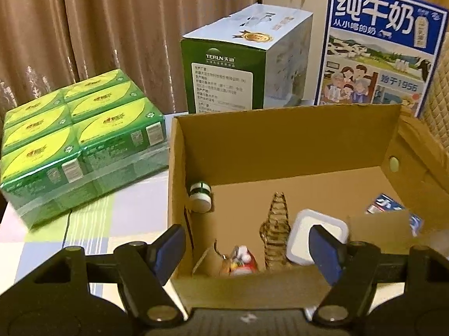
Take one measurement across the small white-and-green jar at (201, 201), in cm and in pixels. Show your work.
Real size ~ 4.4 cm
Opposite edges: (198, 182), (203, 213)
Apparent size = sqrt((203 - 198)**2 + (213 - 182)**2) = 31 px
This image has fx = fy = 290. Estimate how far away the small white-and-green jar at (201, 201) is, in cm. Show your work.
Depth = focal length * real size / apparent size = 290 * 4.4 / 31 = 41.2 cm
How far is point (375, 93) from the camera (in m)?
0.527
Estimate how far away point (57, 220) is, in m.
0.362
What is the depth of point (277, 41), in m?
0.360
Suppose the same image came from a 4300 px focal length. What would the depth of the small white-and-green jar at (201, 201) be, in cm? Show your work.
Depth = focal length * real size / apparent size = 4300 * 4.4 / 31 = 610.3 cm
